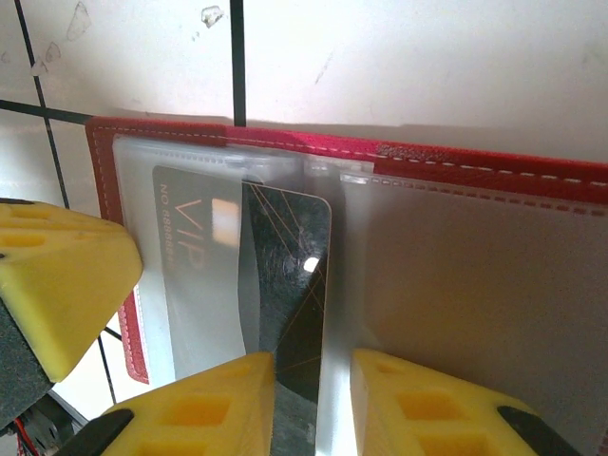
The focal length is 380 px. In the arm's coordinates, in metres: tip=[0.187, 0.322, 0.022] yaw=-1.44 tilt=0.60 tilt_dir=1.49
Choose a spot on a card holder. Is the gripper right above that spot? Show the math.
Card holder: pixel (469, 258)
Going straight down, the gripper lands at: (312, 370)
Error right in the picture ≈ 0.032 m
Error up in the picture ≈ 0.034 m
Picture right, in the arm's axes = (cos(yaw), sin(yaw)) = (cos(-1.44), sin(-1.44)) = (0.130, -0.991)
Picture up, in the arm's axes = (-sin(yaw), cos(yaw)) = (0.991, 0.130)
Move = error right × picture right + error up × picture up = 0.032 × (0.130, -0.991) + 0.034 × (0.991, 0.130) = (0.038, -0.027) m
Target = tip + move = (0.187, 0.322) + (0.038, -0.027) = (0.225, 0.295) m
Length of the move = √(0.038² + (-0.027)²) = 0.047 m
Lined up (within 0.02 m)? 0.047 ≥ 0.02, so no
